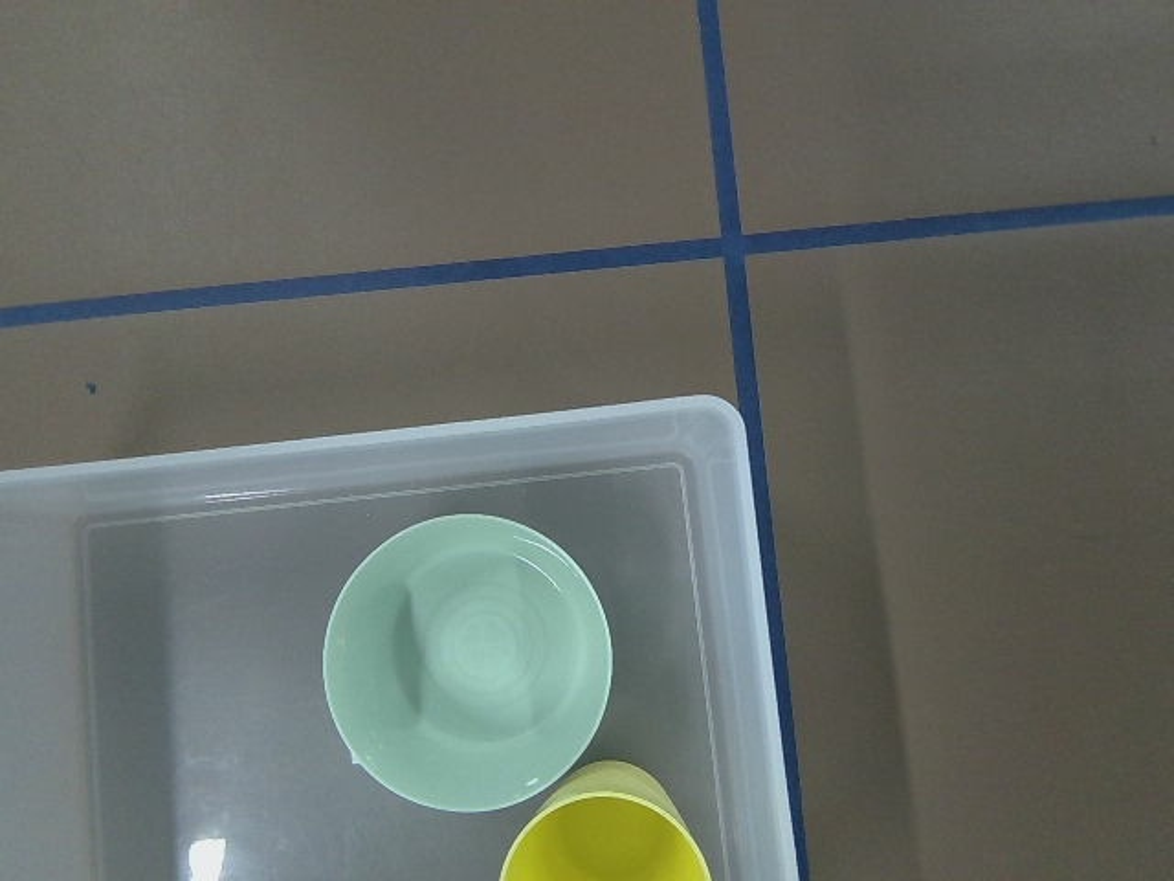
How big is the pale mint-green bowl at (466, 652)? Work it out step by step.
Real span ~ 12.1 cm
Opposite edges: (467, 514), (467, 810)
Apparent span = 810 - 514 = 296 px
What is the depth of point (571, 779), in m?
0.362
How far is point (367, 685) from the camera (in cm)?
37.1
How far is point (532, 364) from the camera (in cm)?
40.4
